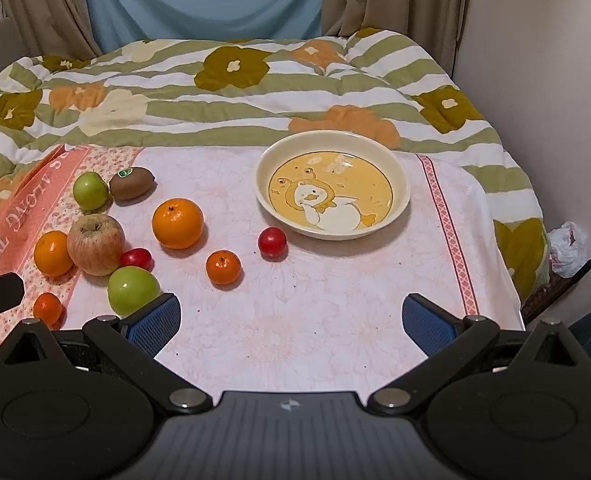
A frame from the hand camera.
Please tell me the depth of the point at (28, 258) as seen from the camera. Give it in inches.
It's about 14.7 in away.
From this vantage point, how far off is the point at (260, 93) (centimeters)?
Maybe 93.0 cm.
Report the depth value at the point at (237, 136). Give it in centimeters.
Looks like 82.1 cm.
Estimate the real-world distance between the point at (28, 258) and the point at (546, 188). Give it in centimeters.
I'd say 125.0 cm.
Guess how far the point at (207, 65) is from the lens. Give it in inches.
Somewhere near 40.7 in.
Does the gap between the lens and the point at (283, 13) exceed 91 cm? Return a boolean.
True
